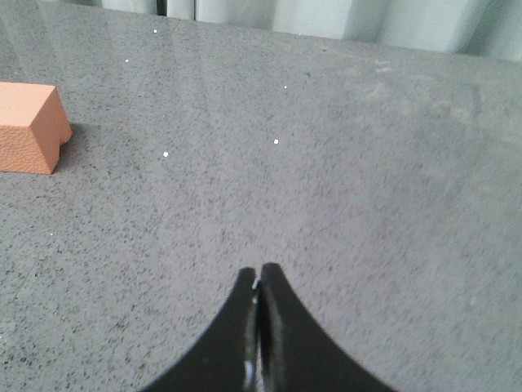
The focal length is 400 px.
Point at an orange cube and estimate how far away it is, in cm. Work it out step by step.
Location: (35, 126)
Endpoints: (36, 84), (36, 172)
Size in pixels = 172 − 84 = 88 px
Actual size ≈ 8.4 cm
Depth = focal length × actual size ÷ size in pixels = 400 × 8.4 ÷ 88 = 38.2 cm
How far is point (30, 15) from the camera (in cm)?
62.3
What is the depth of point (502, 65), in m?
0.599
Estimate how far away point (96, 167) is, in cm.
40.7
